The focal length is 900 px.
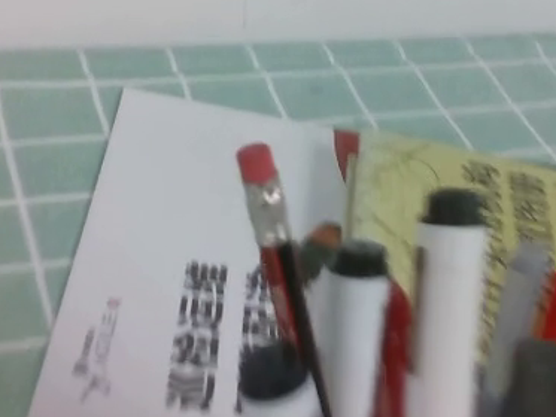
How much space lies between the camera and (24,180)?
1.373 ft

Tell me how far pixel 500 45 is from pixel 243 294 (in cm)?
27.7

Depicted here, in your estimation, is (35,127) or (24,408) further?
(35,127)

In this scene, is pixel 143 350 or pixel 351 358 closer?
pixel 351 358

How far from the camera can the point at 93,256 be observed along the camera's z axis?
38.5cm

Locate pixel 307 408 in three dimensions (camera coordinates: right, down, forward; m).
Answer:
(0.006, 0.038, 0.173)

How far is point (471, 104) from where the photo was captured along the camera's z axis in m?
0.512

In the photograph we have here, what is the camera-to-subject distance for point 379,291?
0.623 feet

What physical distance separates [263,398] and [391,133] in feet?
0.972

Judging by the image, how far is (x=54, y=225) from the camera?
40.0cm

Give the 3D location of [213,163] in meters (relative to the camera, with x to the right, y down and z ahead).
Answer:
(-0.032, -0.023, 0.445)

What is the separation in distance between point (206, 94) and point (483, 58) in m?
0.180

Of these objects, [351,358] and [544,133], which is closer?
[351,358]

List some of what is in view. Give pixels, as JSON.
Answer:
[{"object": "red-tipped pencil", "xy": [263, 204]}]

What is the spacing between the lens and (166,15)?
1.622 ft

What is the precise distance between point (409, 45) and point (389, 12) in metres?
0.027

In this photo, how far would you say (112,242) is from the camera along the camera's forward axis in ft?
1.291

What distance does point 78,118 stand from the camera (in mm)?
459
